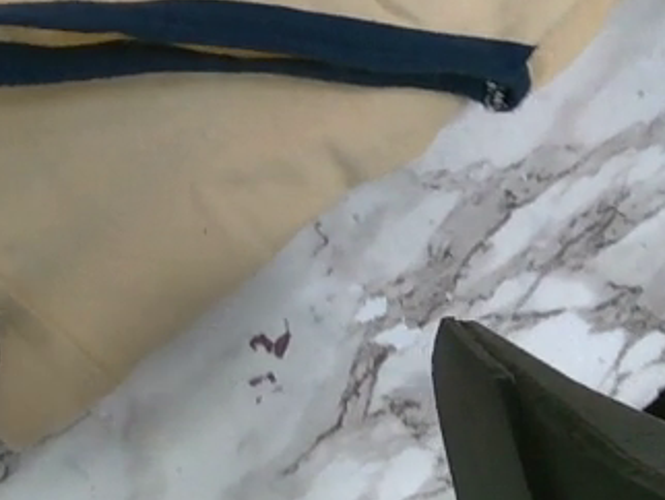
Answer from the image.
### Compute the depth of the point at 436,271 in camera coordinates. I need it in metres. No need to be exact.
Looks like 0.20m.

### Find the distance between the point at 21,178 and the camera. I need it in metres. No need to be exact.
Close to 0.14m.

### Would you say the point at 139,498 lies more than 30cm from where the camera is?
no

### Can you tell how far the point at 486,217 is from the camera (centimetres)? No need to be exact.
Roughly 20cm from the viewpoint.

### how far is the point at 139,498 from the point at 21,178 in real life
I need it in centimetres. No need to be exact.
Looks like 8cm.

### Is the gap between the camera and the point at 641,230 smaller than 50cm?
yes

